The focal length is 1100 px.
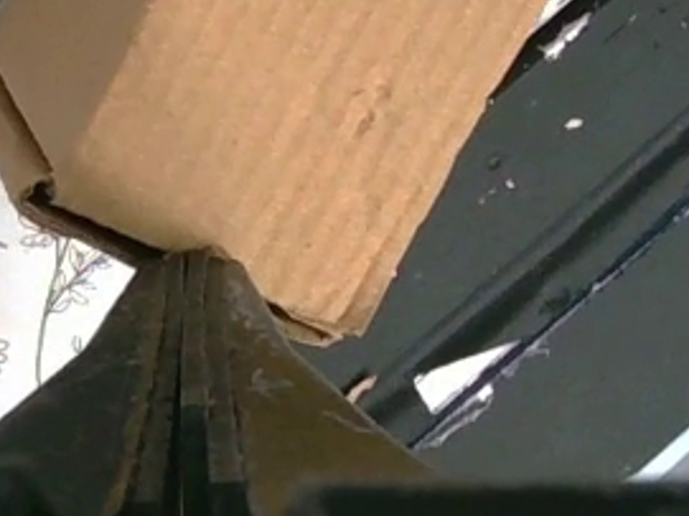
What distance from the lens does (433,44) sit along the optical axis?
0.14 meters

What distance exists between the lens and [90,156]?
0.13m

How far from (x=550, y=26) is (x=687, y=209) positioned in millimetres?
66

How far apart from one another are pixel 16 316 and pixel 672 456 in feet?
0.62

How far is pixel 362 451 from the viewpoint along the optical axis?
0.272 feet

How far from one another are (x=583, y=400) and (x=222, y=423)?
0.751 feet

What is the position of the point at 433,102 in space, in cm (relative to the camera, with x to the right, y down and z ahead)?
(1.1, -2.1, 14.8)

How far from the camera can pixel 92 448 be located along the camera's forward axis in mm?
80

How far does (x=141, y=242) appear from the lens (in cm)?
14.3

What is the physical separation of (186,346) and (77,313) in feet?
0.47

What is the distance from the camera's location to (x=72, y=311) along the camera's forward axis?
240 millimetres

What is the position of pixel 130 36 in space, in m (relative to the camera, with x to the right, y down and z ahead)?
(-0.027, -0.027, 0.132)

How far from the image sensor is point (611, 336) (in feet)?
0.98

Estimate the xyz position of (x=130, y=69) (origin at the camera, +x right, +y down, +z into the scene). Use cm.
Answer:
(-2.7, -2.3, 13.2)

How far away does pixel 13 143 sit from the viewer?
153 mm

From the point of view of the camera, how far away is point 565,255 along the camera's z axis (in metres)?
0.29
